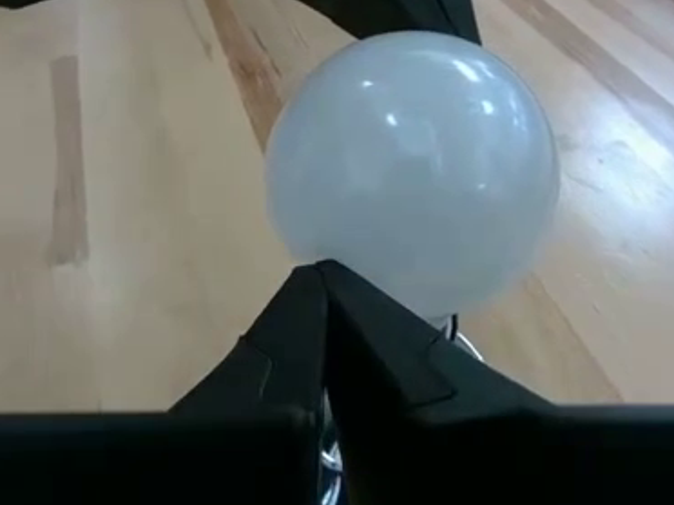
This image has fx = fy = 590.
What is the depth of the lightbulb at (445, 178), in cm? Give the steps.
Physical span ≈ 6.3 cm
Opposite edges: (288, 105), (547, 227)
Span in the image = sqrt((547 - 288)^2 + (227 - 105)^2) = 286 px
Distance = focal length * physical span / span in the image = 590 * 6.3 / 286 = 13.0 cm
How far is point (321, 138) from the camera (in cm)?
12.8
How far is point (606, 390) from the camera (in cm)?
21.6
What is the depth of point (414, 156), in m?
0.12
